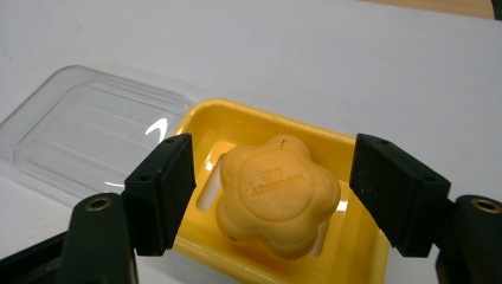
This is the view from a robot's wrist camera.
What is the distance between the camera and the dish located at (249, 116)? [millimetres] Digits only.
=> 163
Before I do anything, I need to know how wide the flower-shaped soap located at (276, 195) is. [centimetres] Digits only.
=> 6.1
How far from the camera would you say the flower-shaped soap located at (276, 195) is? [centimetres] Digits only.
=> 12.2
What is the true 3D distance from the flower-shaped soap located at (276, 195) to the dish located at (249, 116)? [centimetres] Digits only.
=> 5.9
